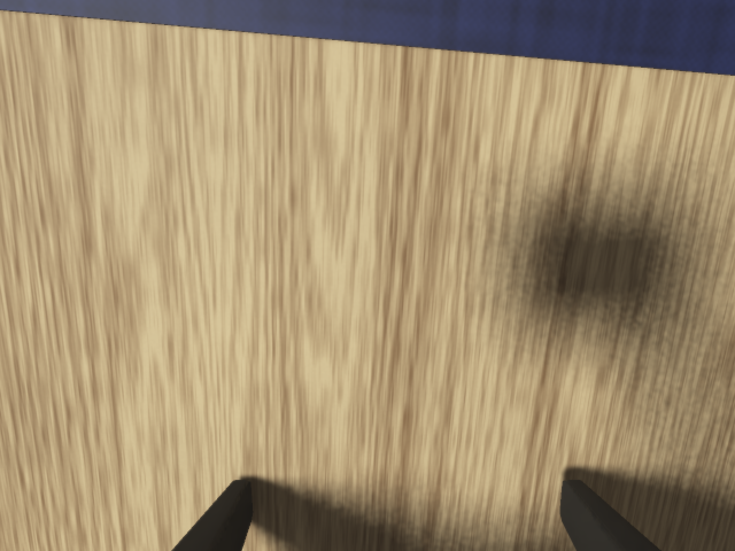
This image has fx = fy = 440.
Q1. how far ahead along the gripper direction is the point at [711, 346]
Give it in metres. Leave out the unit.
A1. 0.008

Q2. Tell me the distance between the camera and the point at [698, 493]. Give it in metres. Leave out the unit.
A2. 0.123

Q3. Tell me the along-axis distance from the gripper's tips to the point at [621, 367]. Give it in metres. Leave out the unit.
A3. 0.006

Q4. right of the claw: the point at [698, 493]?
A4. Yes

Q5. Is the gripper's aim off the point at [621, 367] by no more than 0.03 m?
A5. No

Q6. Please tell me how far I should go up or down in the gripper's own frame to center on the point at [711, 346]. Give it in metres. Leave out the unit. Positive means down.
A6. -0.039

